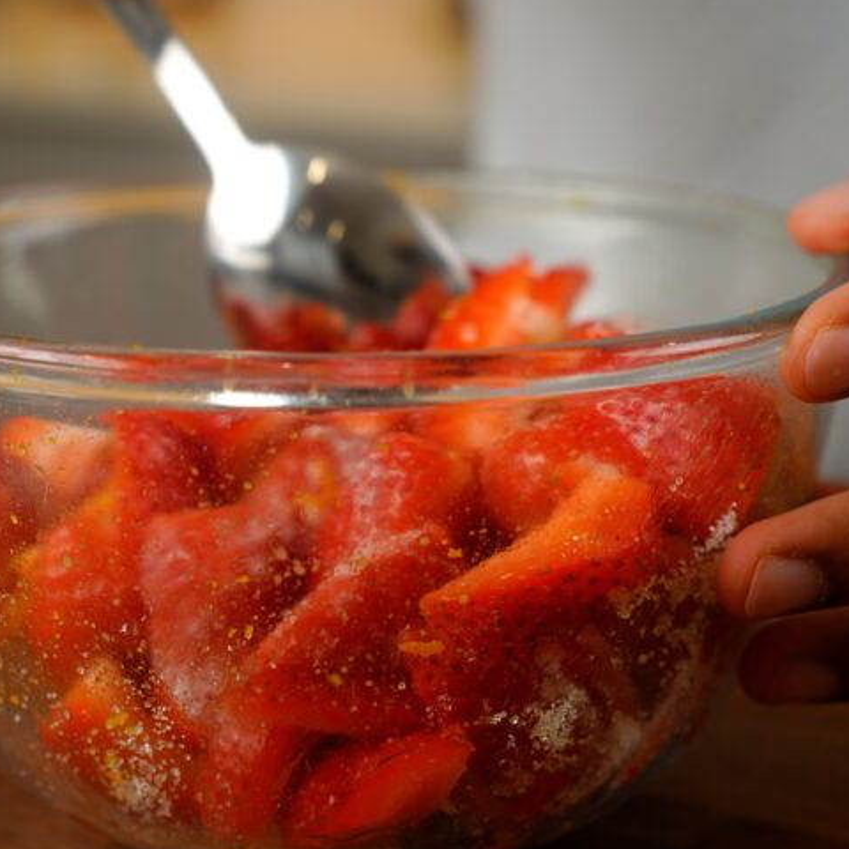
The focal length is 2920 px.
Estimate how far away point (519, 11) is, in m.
0.755
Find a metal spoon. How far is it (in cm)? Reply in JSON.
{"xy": [252, 181], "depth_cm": 57.5}
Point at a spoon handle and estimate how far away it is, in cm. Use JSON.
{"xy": [119, 7], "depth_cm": 58.0}
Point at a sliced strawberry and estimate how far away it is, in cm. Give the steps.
Position in the image: (234, 568)
Edge pixels: (161, 678), (326, 435)
Size in the image = √((326 − 161)² + (678 − 435)²) = 294 px
True size ≈ 4.4 cm
Distance from the camera = focal length × true size / size in the image = 2920 × 4.4 / 294 = 43.7 cm
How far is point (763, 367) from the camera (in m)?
0.460
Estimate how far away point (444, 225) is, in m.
0.589
